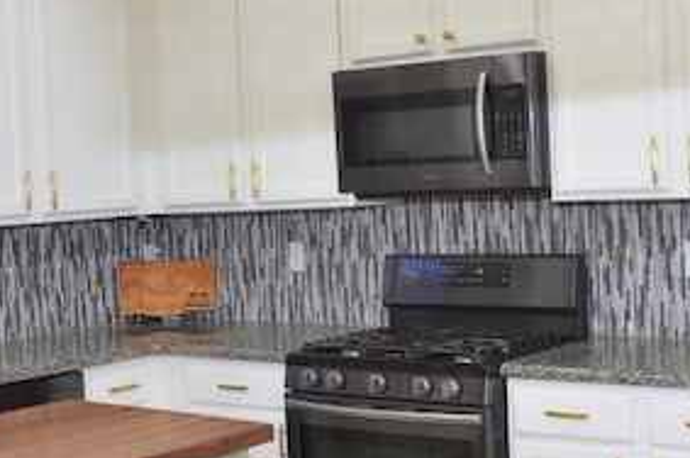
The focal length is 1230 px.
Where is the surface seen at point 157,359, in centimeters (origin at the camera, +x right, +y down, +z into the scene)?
(-63, 44, 420)

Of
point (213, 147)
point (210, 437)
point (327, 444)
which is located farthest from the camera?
point (213, 147)

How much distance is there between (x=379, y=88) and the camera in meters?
3.91

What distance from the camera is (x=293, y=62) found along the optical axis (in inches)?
166

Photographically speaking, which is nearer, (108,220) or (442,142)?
(442,142)

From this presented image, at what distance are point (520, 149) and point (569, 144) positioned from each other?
0.14 metres

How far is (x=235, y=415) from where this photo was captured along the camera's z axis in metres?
4.06

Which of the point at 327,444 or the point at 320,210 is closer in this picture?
the point at 327,444

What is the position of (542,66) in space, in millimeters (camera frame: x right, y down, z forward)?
(581, -476, 3609)

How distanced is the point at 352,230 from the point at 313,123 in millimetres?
487

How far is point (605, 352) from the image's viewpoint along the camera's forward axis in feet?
11.6

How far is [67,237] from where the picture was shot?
15.5ft

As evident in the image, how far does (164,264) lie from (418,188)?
4.41 feet

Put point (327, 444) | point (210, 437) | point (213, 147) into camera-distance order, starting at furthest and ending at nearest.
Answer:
point (213, 147), point (327, 444), point (210, 437)

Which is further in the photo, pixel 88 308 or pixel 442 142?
pixel 88 308

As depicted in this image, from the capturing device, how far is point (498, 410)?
3.41m

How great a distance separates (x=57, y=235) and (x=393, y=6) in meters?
1.63

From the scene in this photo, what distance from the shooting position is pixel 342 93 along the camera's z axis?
158 inches

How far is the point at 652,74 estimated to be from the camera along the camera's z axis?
343cm

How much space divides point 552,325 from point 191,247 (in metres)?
1.69

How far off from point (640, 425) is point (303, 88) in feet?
5.46

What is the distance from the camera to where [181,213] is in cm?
463

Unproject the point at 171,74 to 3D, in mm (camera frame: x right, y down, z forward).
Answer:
(-634, -568, 4578)
